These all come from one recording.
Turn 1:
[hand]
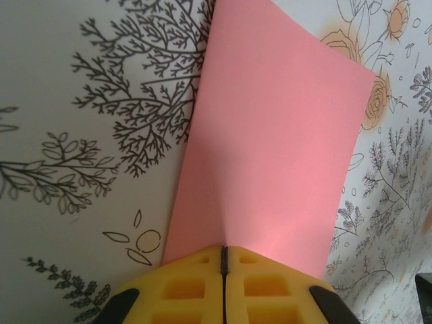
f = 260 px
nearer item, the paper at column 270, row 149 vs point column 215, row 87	point column 215, row 87
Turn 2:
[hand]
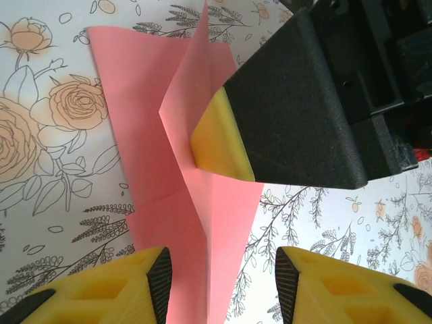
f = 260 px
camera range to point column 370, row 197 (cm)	24.4
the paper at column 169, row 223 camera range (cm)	13.9
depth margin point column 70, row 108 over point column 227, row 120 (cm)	3.3
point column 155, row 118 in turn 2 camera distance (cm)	15.1
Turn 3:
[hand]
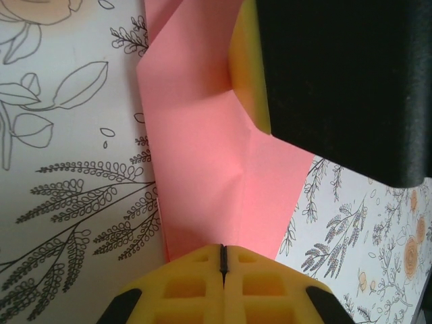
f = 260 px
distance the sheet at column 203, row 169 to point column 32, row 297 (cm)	6.1
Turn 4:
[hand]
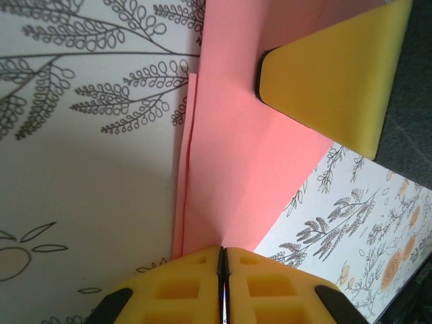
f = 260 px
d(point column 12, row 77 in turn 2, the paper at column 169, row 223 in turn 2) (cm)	10.1
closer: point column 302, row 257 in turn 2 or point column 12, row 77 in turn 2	point column 302, row 257 in turn 2
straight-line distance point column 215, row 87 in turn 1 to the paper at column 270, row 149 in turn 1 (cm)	3.3
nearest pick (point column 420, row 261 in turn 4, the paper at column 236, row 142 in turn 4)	paper at column 236, row 142 in turn 4
